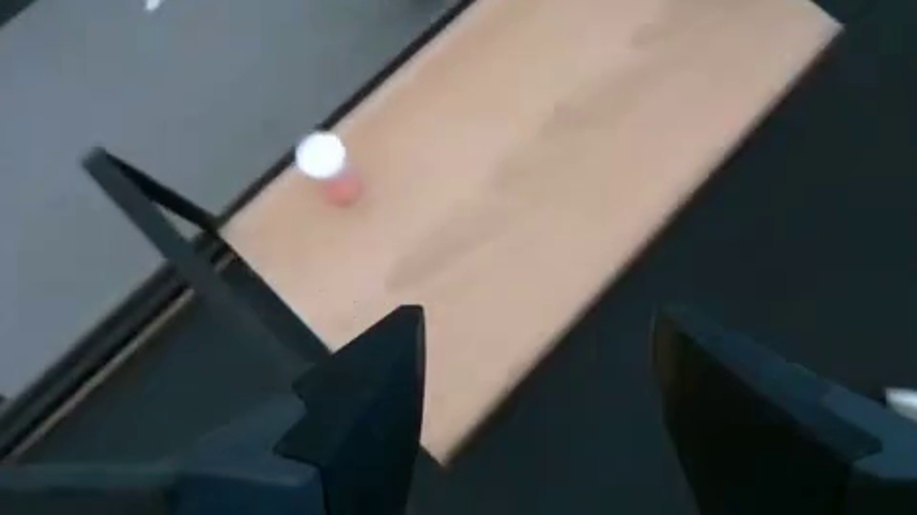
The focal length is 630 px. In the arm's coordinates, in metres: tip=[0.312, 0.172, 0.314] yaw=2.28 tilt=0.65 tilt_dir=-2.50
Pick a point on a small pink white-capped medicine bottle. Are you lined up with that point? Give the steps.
Small pink white-capped medicine bottle: pixel (325, 166)
Going straight down, the gripper lands at: (478, 389)
Gap right in the image: about -0.085 m
Gap up in the image: about 0.116 m
Image right, in the arm's axes = (cos(yaw), sin(yaw)) = (cos(2.28), sin(2.28)) = (-0.651, 0.759)
Image up, in the arm's axes = (-sin(yaw), cos(yaw)) = (-0.759, -0.651)
Move = gap right * image right + gap up * image up = -0.085 * (-0.651, 0.759) + 0.116 * (-0.759, -0.651) = (-0.033, -0.140) m
Target = tip + move = (0.312, 0.172) + (-0.033, -0.140) = (0.279, 0.032) m
Distance to move = sqrt((-0.033)^2 + (-0.140)^2) = 0.144 m
Lined up (within 0.02 m)? 0.144 >= 0.02, so no
